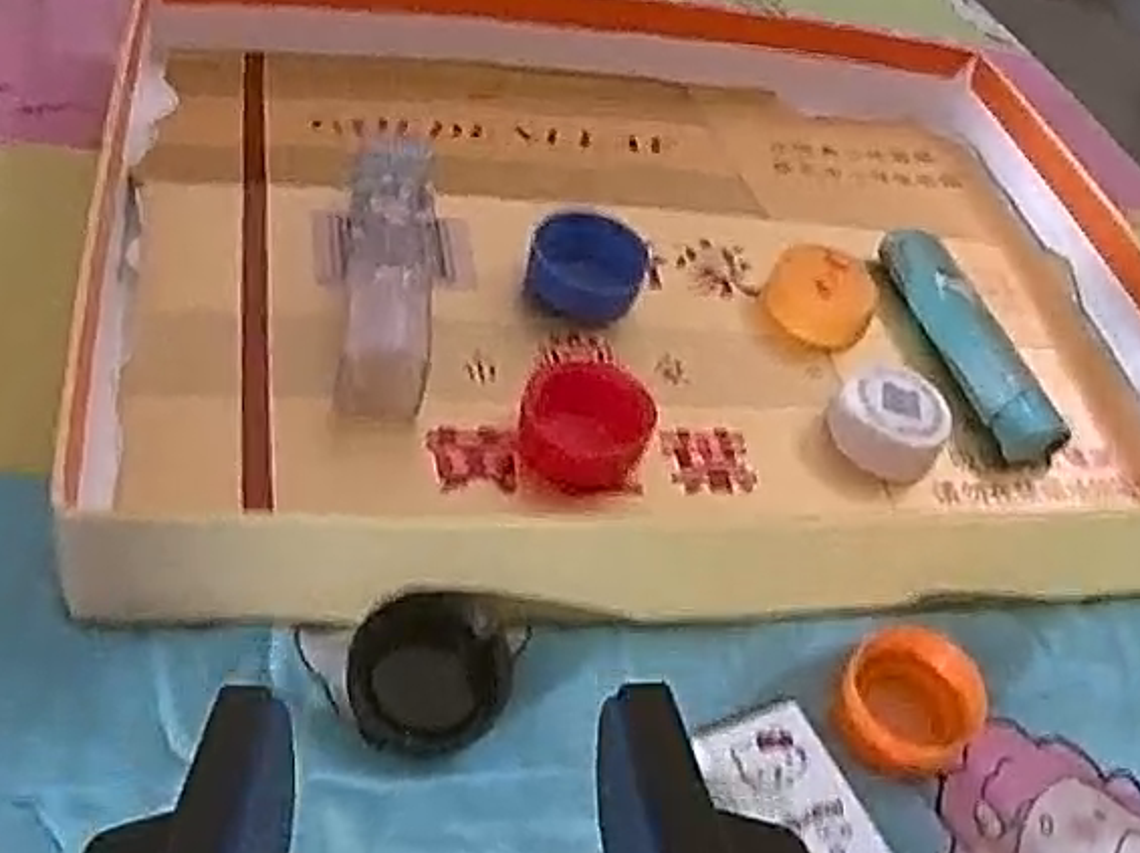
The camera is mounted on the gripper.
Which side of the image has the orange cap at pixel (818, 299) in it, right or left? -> Right.
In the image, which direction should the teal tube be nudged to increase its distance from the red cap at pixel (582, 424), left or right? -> Right.
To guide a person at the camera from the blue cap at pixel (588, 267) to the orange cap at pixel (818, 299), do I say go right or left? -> Right.
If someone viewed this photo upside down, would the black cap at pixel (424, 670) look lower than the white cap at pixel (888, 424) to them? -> No.
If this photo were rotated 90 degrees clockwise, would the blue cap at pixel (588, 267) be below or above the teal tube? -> Above.
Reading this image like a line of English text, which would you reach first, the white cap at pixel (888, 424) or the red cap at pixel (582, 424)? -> The red cap.
